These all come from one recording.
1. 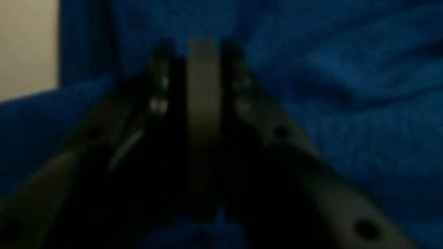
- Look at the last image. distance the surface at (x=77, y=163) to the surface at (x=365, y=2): 100 mm
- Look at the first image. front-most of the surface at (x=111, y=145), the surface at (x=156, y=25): the surface at (x=111, y=145)
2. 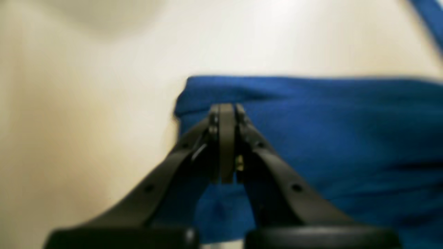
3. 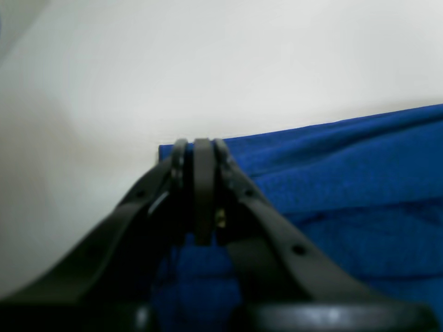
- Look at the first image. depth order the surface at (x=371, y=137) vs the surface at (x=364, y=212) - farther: the surface at (x=371, y=137)
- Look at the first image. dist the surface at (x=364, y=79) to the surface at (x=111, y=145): 82 mm
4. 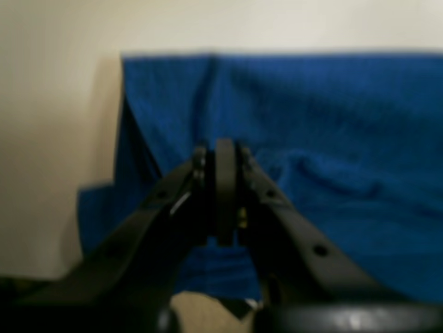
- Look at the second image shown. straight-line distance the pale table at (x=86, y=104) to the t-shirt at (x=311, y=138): 189 mm
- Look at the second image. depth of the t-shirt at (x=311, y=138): 153 mm
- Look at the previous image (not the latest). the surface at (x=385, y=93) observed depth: 222 mm
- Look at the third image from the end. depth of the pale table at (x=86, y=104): 156 mm
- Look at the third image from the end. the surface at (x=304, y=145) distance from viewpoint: 150 mm
